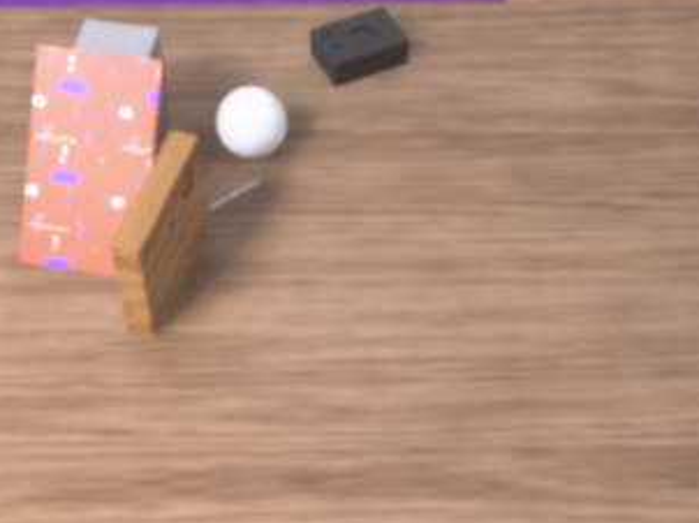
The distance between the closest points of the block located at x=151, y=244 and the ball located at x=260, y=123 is 0.07 m.
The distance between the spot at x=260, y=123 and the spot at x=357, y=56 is 0.13 m.
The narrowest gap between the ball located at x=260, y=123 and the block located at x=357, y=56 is 0.07 m.
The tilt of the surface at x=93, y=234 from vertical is 45°.
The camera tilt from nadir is 38°.
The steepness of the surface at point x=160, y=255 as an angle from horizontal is 90°.
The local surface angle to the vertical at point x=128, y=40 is 90°.
